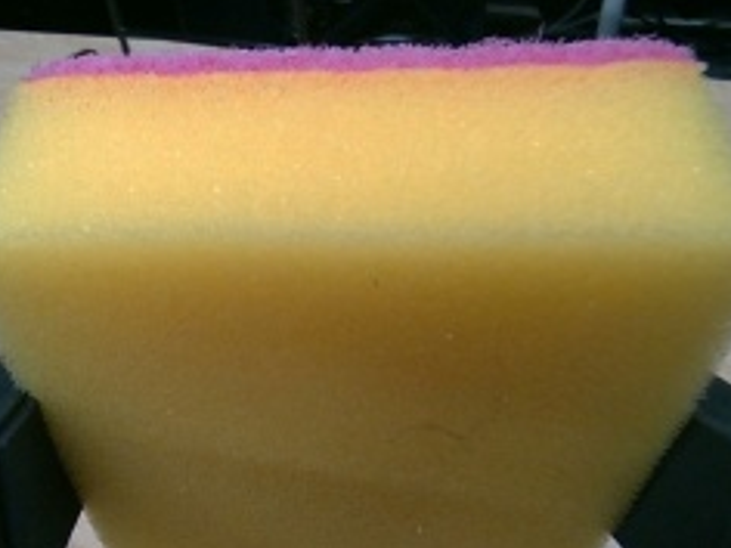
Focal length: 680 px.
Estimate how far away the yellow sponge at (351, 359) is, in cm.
5.5
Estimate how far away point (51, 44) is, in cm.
51.1
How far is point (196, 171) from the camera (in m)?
0.050
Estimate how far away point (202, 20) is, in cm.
142.3
